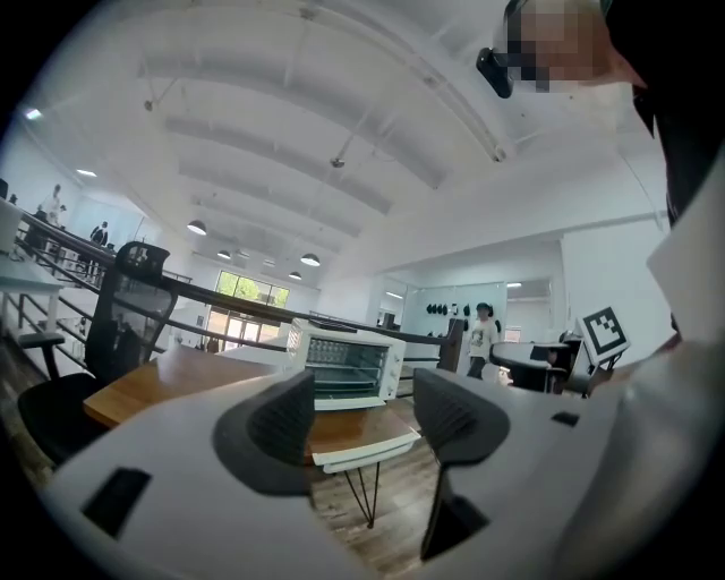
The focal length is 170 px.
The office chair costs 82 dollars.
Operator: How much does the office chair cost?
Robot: The office chair costs 82 dollars.
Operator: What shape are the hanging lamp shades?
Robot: Dome-shaped
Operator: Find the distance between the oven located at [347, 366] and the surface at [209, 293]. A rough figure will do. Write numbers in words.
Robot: eighty-four centimetres
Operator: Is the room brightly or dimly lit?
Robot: Brightly lit
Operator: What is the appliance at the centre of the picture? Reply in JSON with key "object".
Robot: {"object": "toaster oven"}
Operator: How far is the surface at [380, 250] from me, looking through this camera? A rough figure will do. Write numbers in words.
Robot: three hundred eighty-three centimetres
